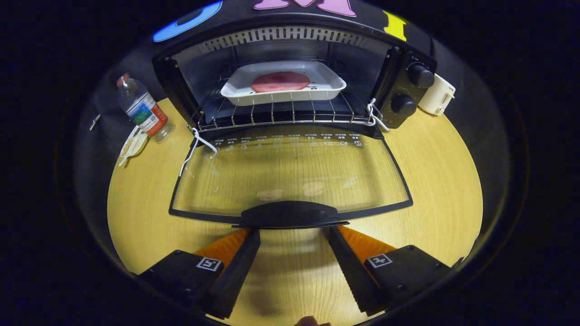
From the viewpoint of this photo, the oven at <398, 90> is 0.126 m away.
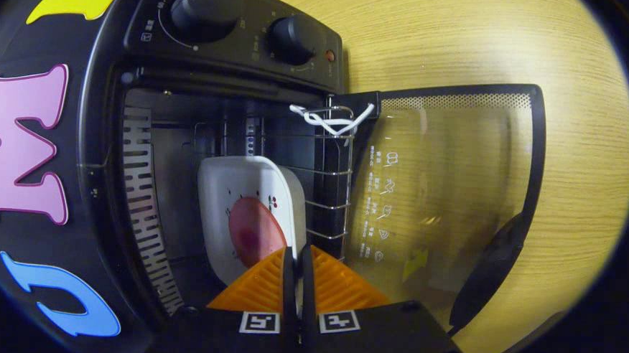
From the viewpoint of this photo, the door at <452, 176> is 0.154 m away.
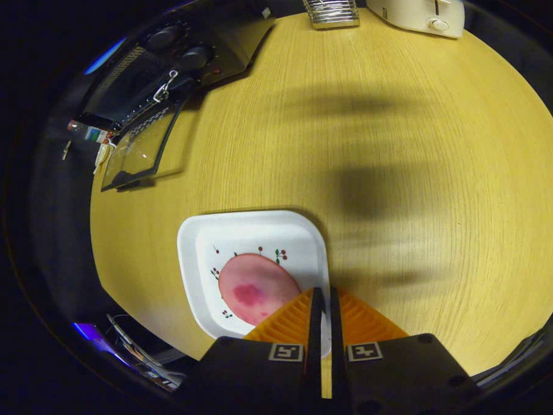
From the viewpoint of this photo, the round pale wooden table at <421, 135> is 0.126 m away.
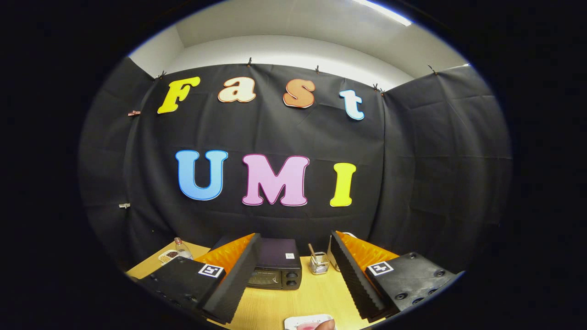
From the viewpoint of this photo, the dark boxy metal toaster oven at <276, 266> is 0.377 m away.
